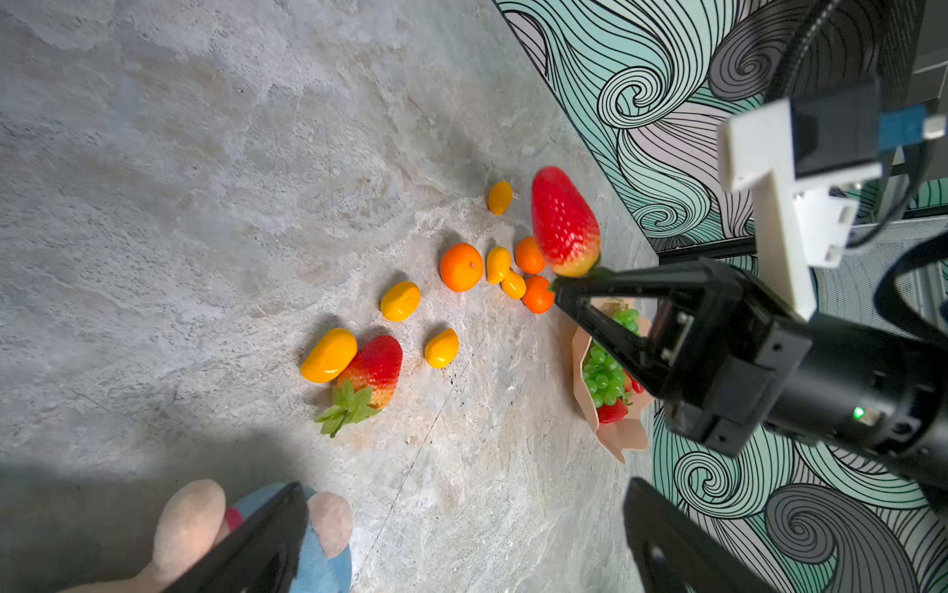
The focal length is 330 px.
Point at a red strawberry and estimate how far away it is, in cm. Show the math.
Location: (564, 219)
Endpoints: (538, 171), (585, 273)
Apparent size = sqrt((585 - 538)**2 + (273 - 171)**2) = 112 px
Real size ~ 5.9 cm
Distance = focal length * real size / apparent size = 330 * 5.9 / 112 = 17.4 cm
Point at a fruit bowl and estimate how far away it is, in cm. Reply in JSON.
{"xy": [623, 435], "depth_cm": 49.0}
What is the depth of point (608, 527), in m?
0.537
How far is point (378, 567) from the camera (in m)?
0.256
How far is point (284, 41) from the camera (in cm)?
23.4
